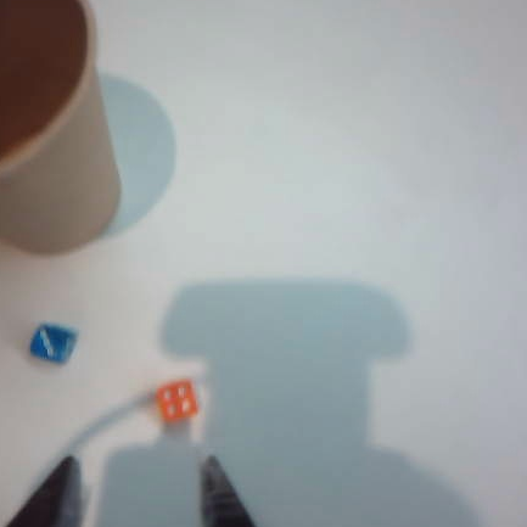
Right or left: which direction should I push the different color to close its gap with the photo's centre line?
a) left
b) right
b)
If you cut the photo in half but wanted to keep the different color, which half would you keep, left or right?
a) right
b) left
b)
